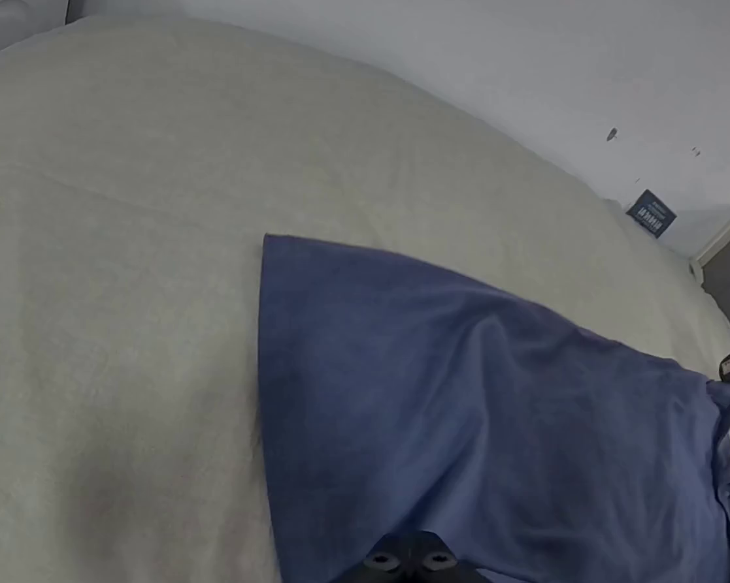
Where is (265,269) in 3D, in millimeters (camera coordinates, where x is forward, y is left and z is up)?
(224, 60, 14)

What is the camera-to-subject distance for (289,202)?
0.924 ft

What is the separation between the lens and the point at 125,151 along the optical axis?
0.868 ft

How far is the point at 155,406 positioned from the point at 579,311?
38.1 centimetres

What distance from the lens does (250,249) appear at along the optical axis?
0.23m

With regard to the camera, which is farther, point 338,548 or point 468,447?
point 468,447

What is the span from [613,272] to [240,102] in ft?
1.82

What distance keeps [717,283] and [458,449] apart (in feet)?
4.26

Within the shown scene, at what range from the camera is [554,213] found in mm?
543

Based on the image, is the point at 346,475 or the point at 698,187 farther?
the point at 698,187

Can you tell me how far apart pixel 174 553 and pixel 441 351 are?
0.18 m

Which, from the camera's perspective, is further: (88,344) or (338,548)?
(88,344)

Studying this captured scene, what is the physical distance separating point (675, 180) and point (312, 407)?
1311 mm

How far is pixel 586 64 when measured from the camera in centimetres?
77.2

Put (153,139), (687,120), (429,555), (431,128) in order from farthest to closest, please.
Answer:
(687,120)
(431,128)
(153,139)
(429,555)

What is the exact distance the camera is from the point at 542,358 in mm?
251

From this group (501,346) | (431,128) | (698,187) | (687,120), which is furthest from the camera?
(698,187)

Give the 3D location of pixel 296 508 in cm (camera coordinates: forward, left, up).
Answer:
(13.6, 3.1, -9.0)

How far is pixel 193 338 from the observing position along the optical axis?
0.18 m

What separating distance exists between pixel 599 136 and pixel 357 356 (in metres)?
1.08

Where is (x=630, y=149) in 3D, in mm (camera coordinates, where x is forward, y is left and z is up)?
(884, -758, 470)

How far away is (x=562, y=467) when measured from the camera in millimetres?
191

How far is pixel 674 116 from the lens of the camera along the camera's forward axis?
77.6cm
